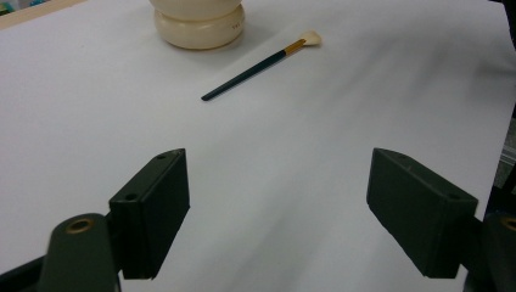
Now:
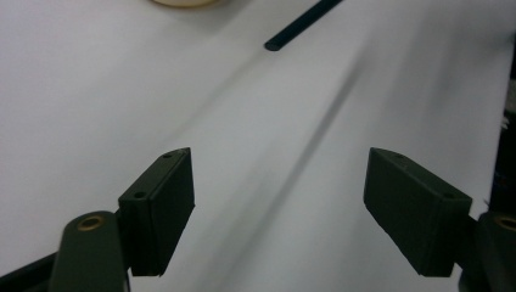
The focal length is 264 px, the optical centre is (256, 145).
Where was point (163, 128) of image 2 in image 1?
[157, 146]
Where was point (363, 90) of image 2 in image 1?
[353, 124]
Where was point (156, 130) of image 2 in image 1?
[151, 148]
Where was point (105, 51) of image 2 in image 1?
[123, 82]
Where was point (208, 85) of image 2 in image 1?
[205, 113]
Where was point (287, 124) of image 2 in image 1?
[272, 150]
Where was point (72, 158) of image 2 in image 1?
[74, 166]
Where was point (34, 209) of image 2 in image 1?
[32, 207]
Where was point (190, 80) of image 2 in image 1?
[190, 108]
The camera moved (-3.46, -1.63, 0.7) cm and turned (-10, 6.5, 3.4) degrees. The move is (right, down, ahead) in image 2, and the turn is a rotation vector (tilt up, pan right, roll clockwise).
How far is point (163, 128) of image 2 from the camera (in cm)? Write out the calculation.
Same point in image 1: (157, 146)
Lens distortion: small
Without the rotation = (157, 146) rotated by (10, -6.5, -3.4) degrees = (118, 106)
Shift in x = 118 − 163 = -45 px
Pixels from centre = 118 − 256 = -138 px
Depth = (focal length × move right − pixels from centre × move ahead) ÷ shift = (264 × (-3.46) − (-138) × 0.7) ÷ (-45) = (-913.44 − (-96.6)) ÷ (-45) = -816.84 ÷ (-45) = 18.2 cm
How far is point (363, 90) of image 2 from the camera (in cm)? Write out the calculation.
Same point in image 1: (353, 124)
Lens distortion: small
Without the rotation = (353, 124) rotated by (10, -6.5, -3.4) degrees = (320, 73)
Shift in x = 320 − 363 = -43 px
Pixels from centre = 320 − 256 = 64 px
Depth = (focal length × move right − pixels from centre × move ahead) ÷ shift = (264 × (-3.46) − 64 × 0.7) ÷ (-43) = (-913.44 − 44.8) ÷ (-43) = -958.24 ÷ (-43) = 22.3 cm
